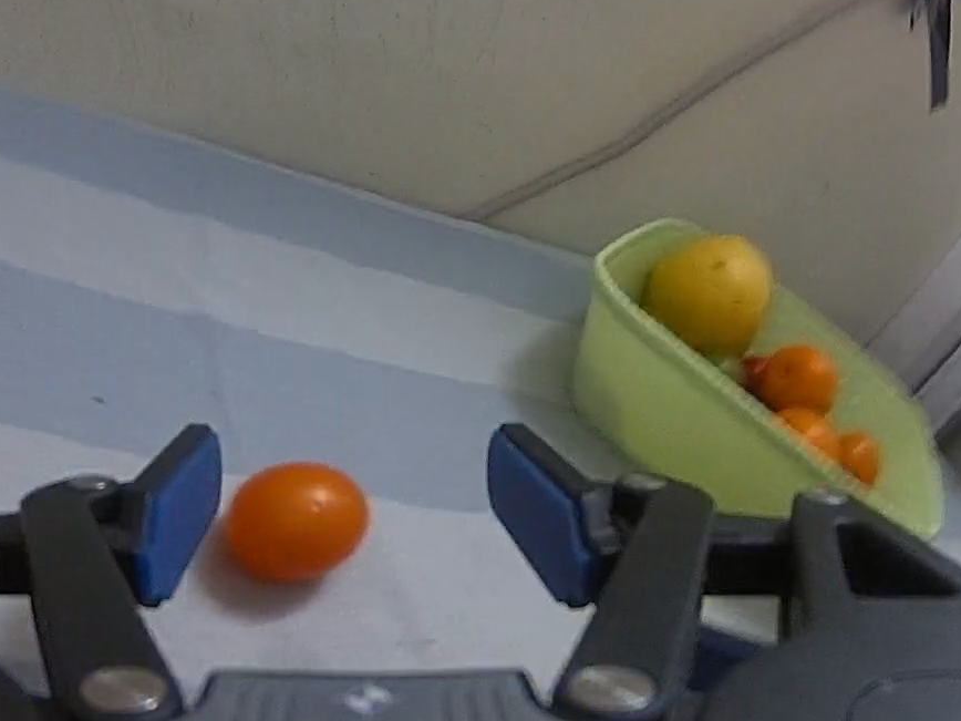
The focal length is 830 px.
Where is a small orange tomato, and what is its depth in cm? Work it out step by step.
Pixel: (293, 522)
Endpoints: (223, 536), (368, 507)
Apparent size = √((368 - 223)² + (536 - 507)²) = 148 px
Physical size ≈ 3.0 cm
Depth = focal length × physical size / apparent size = 830 × 3.0 / 148 = 16.8 cm
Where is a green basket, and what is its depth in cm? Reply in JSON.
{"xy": [669, 407], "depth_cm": 25.8}
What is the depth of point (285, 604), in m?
0.16
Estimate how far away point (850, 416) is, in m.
0.35
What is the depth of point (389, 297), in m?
0.29
